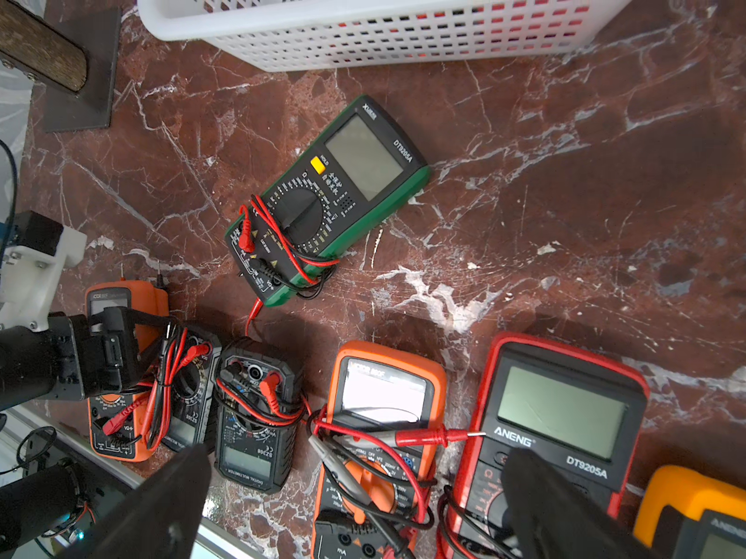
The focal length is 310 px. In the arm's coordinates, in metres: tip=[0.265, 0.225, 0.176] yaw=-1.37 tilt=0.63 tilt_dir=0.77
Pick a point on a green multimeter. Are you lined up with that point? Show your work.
Green multimeter: at (355, 175)
Going straight down, the gripper lands at: (422, 373)
Offset right in the picture ≈ -0.053 m
Offset up in the picture ≈ 0.137 m
Picture right, in the arm's axes = (cos(yaw), sin(yaw)) = (cos(-1.37), sin(-1.37)) = (0.199, -0.980)
Picture up, in the arm's axes = (-sin(yaw), cos(yaw)) = (0.980, 0.199)
Move = offset right * picture right + offset up * picture up = -0.053 * (0.199, -0.980) + 0.137 * (0.980, 0.199) = (0.124, 0.079) m
Goal = tip + move = (0.265, 0.225) + (0.124, 0.079) = (0.389, 0.304) m
Distance to move = sqrt(0.124^2 + 0.079^2) = 0.147 m
Lined up (within 0.02 m)? 0.147 >= 0.02, so no
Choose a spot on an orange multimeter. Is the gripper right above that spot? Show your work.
Orange multimeter: at (390, 387)
Going straight down, the gripper lands at: (422, 373)
Offset right in the picture ≈ -0.023 m
Offset up in the picture ≈ -0.012 m
Picture right, in the arm's axes = (cos(yaw), sin(yaw)) = (cos(-1.37), sin(-1.37)) = (0.199, -0.980)
Picture up, in the arm's axes = (-sin(yaw), cos(yaw)) = (0.980, 0.199)
Move = offset right * picture right + offset up * picture up = -0.023 * (0.199, -0.980) + (-0.012) * (0.980, 0.199) = (-0.016, 0.020) m
Goal = tip + move = (0.265, 0.225) + (-0.016, 0.020) = (0.249, 0.245) m
Distance to move = sqrt((-0.016)^2 + 0.020^2) = 0.026 m
Lined up (within 0.02 m)? 0.026 >= 0.02, so no
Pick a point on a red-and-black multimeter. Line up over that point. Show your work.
Red-and-black multimeter: at (561, 402)
Going straight down, the gripper lands at: (422, 373)
Offset right in the picture ≈ 0.082 m
Offset up in the picture ≈ -0.013 m
Picture right, in the arm's axes = (cos(yaw), sin(yaw)) = (cos(-1.37), sin(-1.37)) = (0.199, -0.980)
Picture up, in the arm's axes = (-sin(yaw), cos(yaw)) = (0.980, 0.199)
Move = offset right * picture right + offset up * picture up = 0.082 * (0.199, -0.980) + (-0.013) * (0.980, 0.199) = (0.004, -0.083) m
Goal = tip + move = (0.265, 0.225) + (0.004, -0.083) = (0.269, 0.142) m
Distance to move = sqrt(0.004^2 + (-0.083)^2) = 0.083 m
Already lined up (within 0.02 m)? 0.083 >= 0.02, so no
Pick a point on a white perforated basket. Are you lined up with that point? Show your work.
White perforated basket: at (380, 30)
Going straight down, the gripper lands at: (422, 373)
Offset right in the picture ≈ -0.021 m
Offset up in the picture ≈ 0.209 m
Picture right, in the arm's axes = (cos(yaw), sin(yaw)) = (cos(-1.37), sin(-1.37)) = (0.199, -0.980)
Picture up, in the arm's axes = (-sin(yaw), cos(yaw)) = (0.980, 0.199)
Move = offset right * picture right + offset up * picture up = -0.021 * (0.199, -0.980) + 0.209 * (0.980, 0.199) = (0.201, 0.062) m
Goal = tip + move = (0.265, 0.225) + (0.201, 0.062) = (0.466, 0.287) m
Distance to move = sqrt(0.201^2 + 0.062^2) = 0.210 m
Lined up (within 0.02 m)? 0.210 >= 0.02, so no
